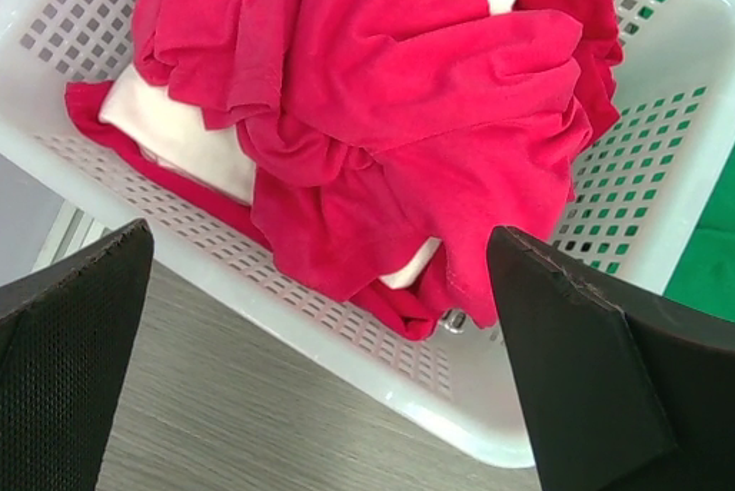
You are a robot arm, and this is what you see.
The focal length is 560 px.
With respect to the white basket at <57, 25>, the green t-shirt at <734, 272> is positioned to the right in the frame.
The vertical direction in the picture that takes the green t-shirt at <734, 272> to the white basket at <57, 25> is up.
